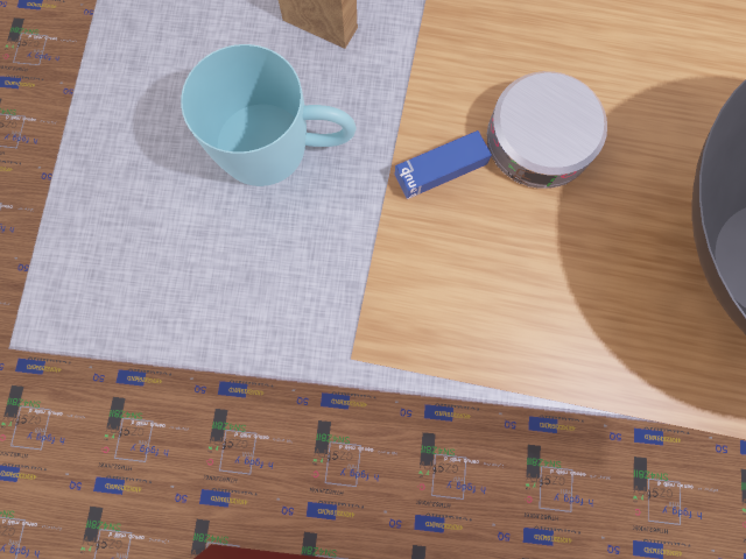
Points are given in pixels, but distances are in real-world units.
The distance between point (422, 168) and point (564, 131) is 108 mm.
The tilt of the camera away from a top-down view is 13 degrees.
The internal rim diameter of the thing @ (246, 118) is 80 mm.
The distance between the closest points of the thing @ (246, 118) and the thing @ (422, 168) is 38 mm.
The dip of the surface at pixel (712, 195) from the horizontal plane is 52 degrees.
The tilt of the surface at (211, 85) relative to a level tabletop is 87 degrees.
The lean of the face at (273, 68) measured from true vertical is 2 degrees.
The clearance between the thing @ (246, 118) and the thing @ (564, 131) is 103 mm.
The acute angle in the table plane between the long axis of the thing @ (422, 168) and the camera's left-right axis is 25 degrees.
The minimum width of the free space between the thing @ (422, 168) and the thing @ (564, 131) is 5 mm.
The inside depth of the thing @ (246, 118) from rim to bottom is 68 mm.
